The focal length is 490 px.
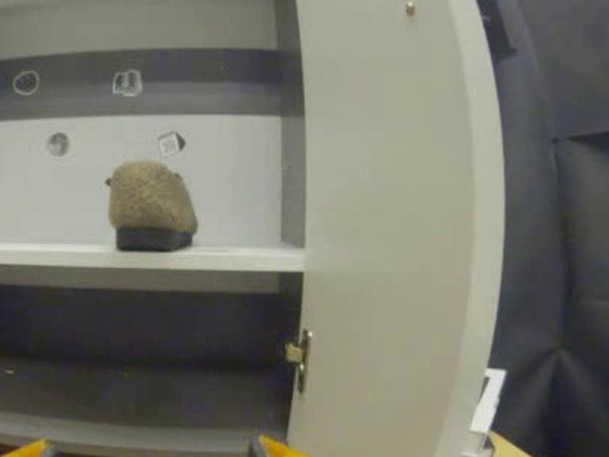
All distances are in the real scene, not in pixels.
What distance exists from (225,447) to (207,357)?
10.88 inches

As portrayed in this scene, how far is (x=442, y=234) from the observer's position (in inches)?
7.60

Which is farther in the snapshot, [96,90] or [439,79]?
[96,90]

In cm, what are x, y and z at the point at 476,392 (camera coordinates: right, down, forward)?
(7.4, 7.0, 17.3)

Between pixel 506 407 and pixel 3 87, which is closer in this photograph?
pixel 3 87

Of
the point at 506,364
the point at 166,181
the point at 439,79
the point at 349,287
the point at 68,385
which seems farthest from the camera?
the point at 506,364

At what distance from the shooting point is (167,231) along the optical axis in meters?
0.379

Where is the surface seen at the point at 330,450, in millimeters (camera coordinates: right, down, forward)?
(28, 166, 290)

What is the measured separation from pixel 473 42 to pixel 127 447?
1.373 ft

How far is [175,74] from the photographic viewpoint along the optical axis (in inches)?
25.46

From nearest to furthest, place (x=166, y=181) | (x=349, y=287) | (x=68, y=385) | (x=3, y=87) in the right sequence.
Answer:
(x=349, y=287)
(x=166, y=181)
(x=68, y=385)
(x=3, y=87)

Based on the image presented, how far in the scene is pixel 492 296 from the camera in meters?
0.172

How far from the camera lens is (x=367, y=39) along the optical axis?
0.262m

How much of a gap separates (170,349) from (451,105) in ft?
1.892

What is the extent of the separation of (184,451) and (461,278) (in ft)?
1.040

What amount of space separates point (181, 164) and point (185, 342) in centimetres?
28.9

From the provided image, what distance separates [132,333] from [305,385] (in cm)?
35.9

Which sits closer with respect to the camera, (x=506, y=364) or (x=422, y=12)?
(x=422, y=12)

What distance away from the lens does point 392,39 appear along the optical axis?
22.9 cm

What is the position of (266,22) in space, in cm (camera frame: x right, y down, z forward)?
(-3.5, -35.6, 66.8)

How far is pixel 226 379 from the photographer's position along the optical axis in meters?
0.561

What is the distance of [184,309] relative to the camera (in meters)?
0.640

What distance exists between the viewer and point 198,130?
655mm
